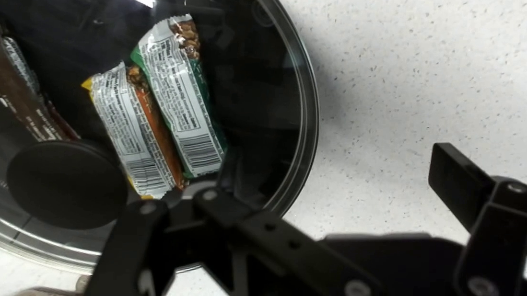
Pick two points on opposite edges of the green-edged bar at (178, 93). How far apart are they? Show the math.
Real size ≈ 12.6 cm
Opposite edges: (157, 22), (203, 175)
Size in pixels = √((203 − 157)² + (175 − 22)²) = 160 px
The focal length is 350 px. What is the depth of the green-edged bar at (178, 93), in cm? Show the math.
Depth = focal length × real size ÷ size in pixels = 350 × 12.6 ÷ 160 = 27.6 cm
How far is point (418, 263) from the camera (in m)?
0.08
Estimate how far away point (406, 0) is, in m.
0.26
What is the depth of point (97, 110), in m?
0.26
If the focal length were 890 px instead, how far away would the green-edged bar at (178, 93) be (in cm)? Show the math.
Depth = focal length × real size ÷ size in pixels = 890 × 12.6 ÷ 160 = 70.1 cm
